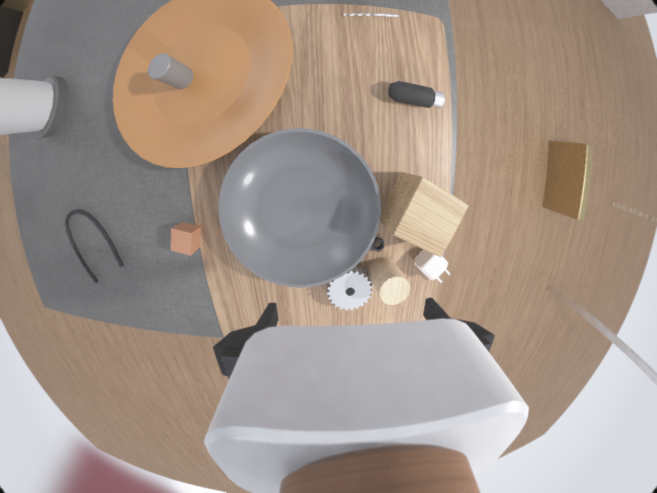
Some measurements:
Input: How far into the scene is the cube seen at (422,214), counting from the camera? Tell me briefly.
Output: Depth: 19.4 cm.
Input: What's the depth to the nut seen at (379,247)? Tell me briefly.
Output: Estimated at 25.6 cm.
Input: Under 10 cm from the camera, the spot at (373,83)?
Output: Nope.
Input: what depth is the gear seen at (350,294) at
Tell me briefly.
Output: Somewhere near 25.8 cm.
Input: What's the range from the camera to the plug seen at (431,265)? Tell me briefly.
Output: I'd say 24.2 cm.
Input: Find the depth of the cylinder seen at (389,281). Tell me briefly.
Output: Roughly 22.1 cm.
